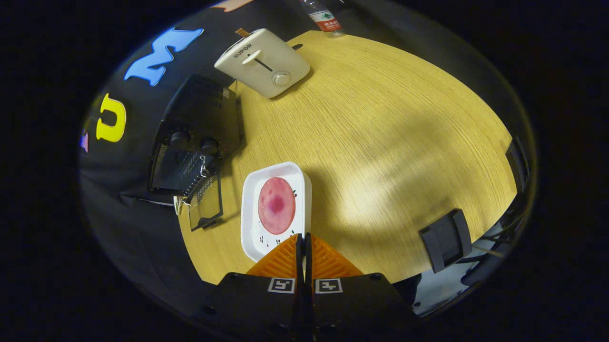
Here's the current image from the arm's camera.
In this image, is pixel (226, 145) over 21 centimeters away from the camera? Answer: Yes
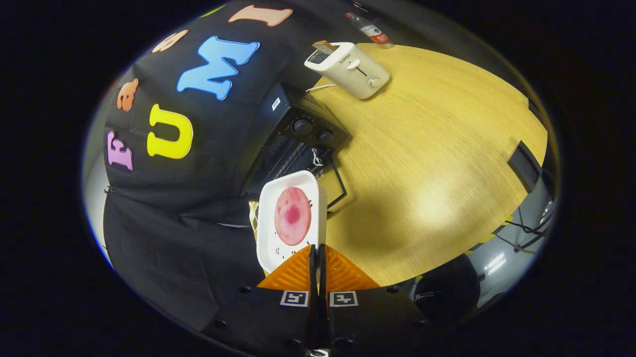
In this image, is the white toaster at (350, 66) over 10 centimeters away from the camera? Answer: Yes
